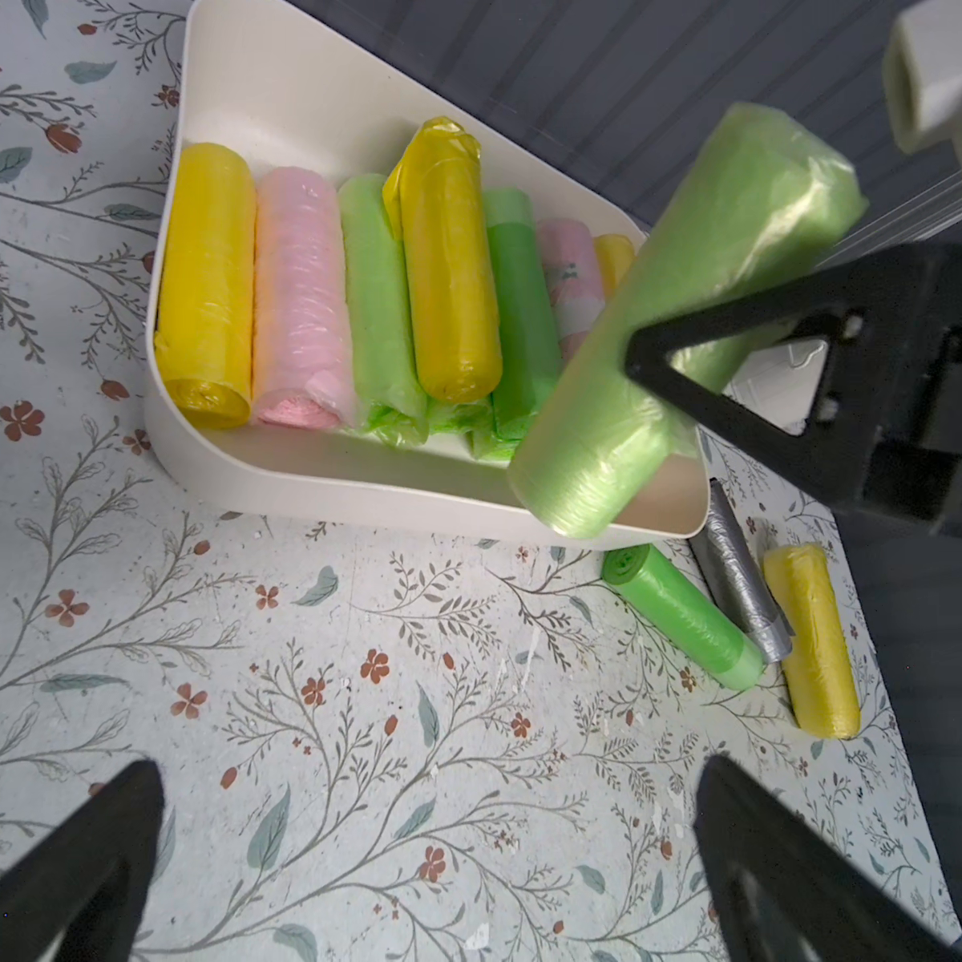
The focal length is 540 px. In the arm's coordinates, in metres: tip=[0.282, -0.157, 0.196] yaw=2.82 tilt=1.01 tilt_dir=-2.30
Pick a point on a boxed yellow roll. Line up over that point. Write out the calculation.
Boxed yellow roll: at (209, 238)
Spot straight below the gripper: (200, 757)
Gap right in the image ≈ -0.042 m
Gap up in the image ≈ 0.209 m
Image right, in the arm's axes = (cos(yaw), sin(yaw)) = (cos(2.82), sin(2.82)) = (-0.949, 0.316)
Image up, in the arm's axes = (-sin(yaw), cos(yaw)) = (-0.316, -0.949)
Move = gap right × image right + gap up × image up = -0.042 × (-0.949, 0.316) + 0.209 × (-0.316, -0.949) = (-0.026, -0.212) m
Goal = tip + move = (0.282, -0.157) + (-0.026, -0.212) = (0.256, -0.369) m
Distance to move = √((-0.026)² + (-0.212)²) = 0.214 m
Lined up before the move (within 0.02 m)? 0.214 ≥ 0.02, so no
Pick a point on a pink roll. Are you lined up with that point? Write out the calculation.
Pink roll: at (305, 389)
Spot straight below the gripper: (200, 757)
Gap right in the image ≈ 0.011 m
Gap up in the image ≈ 0.149 m
Image right, in the arm's axes = (cos(yaw), sin(yaw)) = (cos(2.82), sin(2.82)) = (-0.949, 0.316)
Image up, in the arm's axes = (-sin(yaw), cos(yaw)) = (-0.316, -0.949)
Move = gap right × image right + gap up × image up = 0.011 × (-0.949, 0.316) + 0.149 × (-0.316, -0.949) = (-0.058, -0.138) m
Goal = tip + move = (0.282, -0.157) + (-0.058, -0.138) = (0.224, -0.295) m
Distance to move = √((-0.058)² + (-0.138)²) = 0.150 m
Lined up (within 0.02 m)? 0.150 ≥ 0.02, so no
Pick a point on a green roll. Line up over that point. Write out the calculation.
Green roll: at (642, 575)
Spot straight below the gripper: (200, 757)
Gap right in the image ≈ 0.271 m
Gap up in the image ≈ 0.105 m
Image right, in the arm's axes = (cos(yaw), sin(yaw)) = (cos(2.82), sin(2.82)) = (-0.949, 0.316)
Image up, in the arm's axes = (-sin(yaw), cos(yaw)) = (-0.316, -0.949)
Move = gap right × image right + gap up × image up = 0.271 × (-0.949, 0.316) + 0.105 × (-0.316, -0.949) = (-0.290, -0.014) m
Goal = tip + move = (0.282, -0.157) + (-0.290, -0.014) = (-0.008, -0.171) m
Distance to move = √((-0.290)² + (-0.014)²) = 0.290 m
Lined up before the move (within 0.02 m)? 0.290 ≥ 0.02, so no
